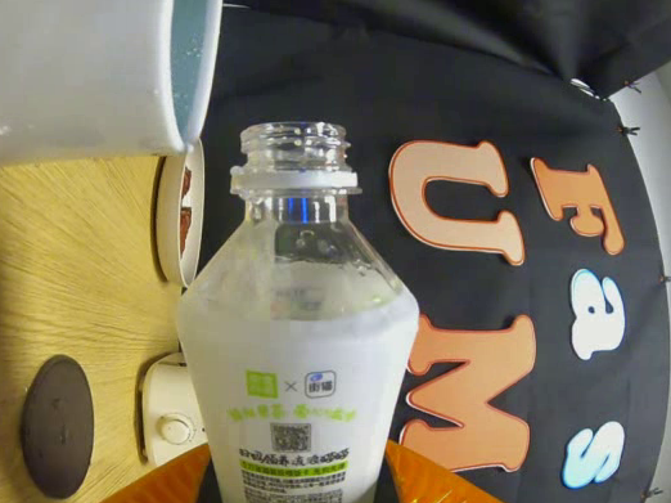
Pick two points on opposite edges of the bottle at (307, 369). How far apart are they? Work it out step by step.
Physical size ≈ 4.9 cm
Edge pixels: (181, 343), (398, 388)
Size in pixels = √((398 - 181)² + (388 - 343)²) = 222 px
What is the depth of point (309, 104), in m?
0.761
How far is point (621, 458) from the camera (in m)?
0.712
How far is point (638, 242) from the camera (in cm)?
90.8
